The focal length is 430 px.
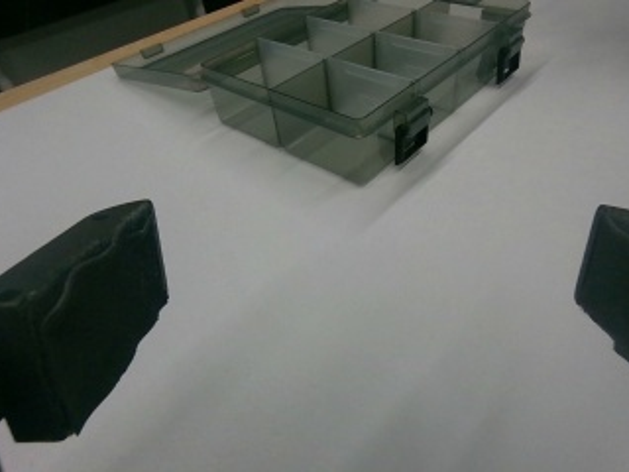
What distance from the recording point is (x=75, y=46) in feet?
5.223

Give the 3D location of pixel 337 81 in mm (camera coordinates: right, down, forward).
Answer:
(14, -93, 257)

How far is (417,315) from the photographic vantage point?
0.550 feet

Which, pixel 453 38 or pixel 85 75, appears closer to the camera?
pixel 453 38

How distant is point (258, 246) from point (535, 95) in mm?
218

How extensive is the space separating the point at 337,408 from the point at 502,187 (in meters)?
0.143

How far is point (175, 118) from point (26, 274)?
0.272 meters

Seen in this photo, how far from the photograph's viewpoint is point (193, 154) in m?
0.277

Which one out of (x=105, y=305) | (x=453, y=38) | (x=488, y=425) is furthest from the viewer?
(x=453, y=38)

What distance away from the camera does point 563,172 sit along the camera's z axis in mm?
221

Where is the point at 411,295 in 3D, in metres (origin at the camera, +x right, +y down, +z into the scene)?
(0.040, 0.025, 0.175)

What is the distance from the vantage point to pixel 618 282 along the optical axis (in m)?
0.074

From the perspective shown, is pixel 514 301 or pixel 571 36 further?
pixel 571 36

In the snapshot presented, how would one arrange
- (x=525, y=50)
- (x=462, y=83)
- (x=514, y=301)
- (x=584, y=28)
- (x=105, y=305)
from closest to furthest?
(x=105, y=305) < (x=514, y=301) < (x=462, y=83) < (x=525, y=50) < (x=584, y=28)

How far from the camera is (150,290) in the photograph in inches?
3.30

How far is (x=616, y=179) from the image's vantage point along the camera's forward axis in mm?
212

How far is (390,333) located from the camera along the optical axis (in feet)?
0.536

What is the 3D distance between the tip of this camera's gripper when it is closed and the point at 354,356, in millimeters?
71

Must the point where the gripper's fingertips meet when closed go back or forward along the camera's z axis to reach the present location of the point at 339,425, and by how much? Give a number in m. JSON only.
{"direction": "forward", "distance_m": 0.033}

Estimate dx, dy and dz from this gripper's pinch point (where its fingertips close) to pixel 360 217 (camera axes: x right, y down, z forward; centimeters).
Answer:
(1.2, -0.5, 10.7)

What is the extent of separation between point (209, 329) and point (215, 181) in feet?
0.340

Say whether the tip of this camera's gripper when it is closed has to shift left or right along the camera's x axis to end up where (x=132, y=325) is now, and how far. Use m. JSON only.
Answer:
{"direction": "left", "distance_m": 0.044}

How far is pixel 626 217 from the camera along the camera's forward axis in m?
0.073

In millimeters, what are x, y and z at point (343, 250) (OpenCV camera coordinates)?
(13, 7, 199)

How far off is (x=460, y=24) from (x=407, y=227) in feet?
0.559

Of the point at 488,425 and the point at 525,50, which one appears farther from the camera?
the point at 525,50

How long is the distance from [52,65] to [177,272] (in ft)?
5.574
